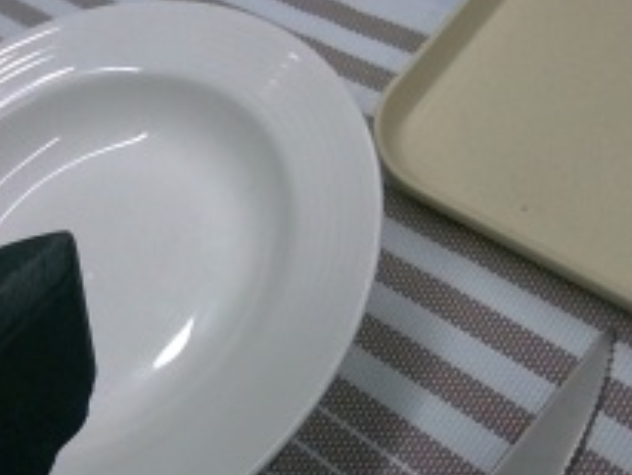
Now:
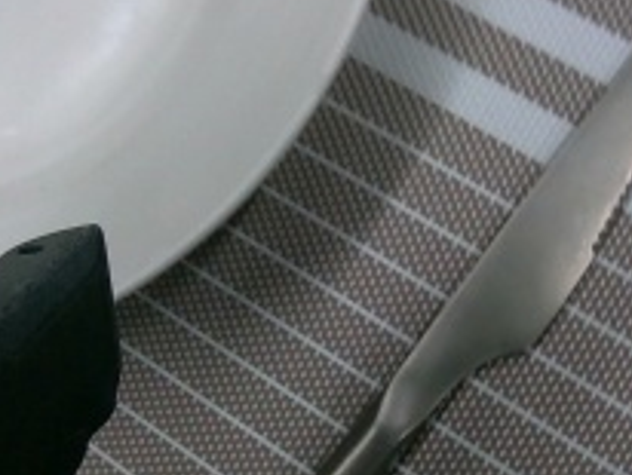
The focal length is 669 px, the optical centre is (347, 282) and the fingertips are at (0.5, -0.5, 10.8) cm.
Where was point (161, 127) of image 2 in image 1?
[195, 420]
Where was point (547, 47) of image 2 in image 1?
[491, 383]
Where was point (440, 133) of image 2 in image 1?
[407, 442]
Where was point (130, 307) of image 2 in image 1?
out of view
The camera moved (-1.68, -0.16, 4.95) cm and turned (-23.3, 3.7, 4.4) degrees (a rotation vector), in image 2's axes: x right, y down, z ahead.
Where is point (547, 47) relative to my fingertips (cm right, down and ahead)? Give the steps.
Match in image 1: (491, 383)
Lens distortion: small
Corrected for the turn = (491, 383) rotated by (23.3, -3.7, -4.4) degrees = (446, 97)
Parallax in x = 446 - 547 = -101 px
Pixels from centre = 446 - 347 = 99 px
Depth = (focal length * move right - pixels from centre * move ahead) / parallax = (669 * (-1.68) - 99 * 4.95) / (-101) = (-1123.92 - 490.05) / (-101) = -1613.97 / (-101) = 16.0 cm
Right of the camera = (x - centre x) * depth / focal length = (547 - 347) * 16.0 / 669 = 4.8 cm
Down from the camera = (y - centre y) * depth / focal length = (47 - 282) * 16.0 / 669 = -5.6 cm
Offset = (right, down, depth) - fingertips = (4.8, -5.6, 16.0) - (0.5, -0.5, 10.8) = (4.3, -5.1, 5.2) cm
Is that point where the fingertips would close? no
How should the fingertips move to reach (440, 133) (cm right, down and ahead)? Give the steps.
Match in image 1: (407, 442)
Lens distortion: small
Corrected for the turn = (407, 442) rotated by (23.3, -3.7, -4.4) degrees = (364, 163)
Parallax in x = 364 - 440 = -76 px
Pixels from centre = 364 - 347 = 17 px
Depth = (focal length * move right - pixels from centre * move ahead) / parallax = (669 * (-1.68) - 17 * 4.95) / (-76) = (-1123.92 - 84.15) / (-76) = -1208.07 / (-76) = 15.9 cm
Right of the camera = (x - centre x) * depth / focal length = (440 - 347) * 15.9 / 669 = 2.2 cm
Down from the camera = (y - centre y) * depth / focal length = (133 - 282) * 15.9 / 669 = -3.5 cm
Offset = (right, down, depth) - fingertips = (2.2, -3.5, 15.9) - (0.5, -0.5, 10.8) = (1.7, -3.0, 5.1) cm
Is that point where the fingertips would close? no
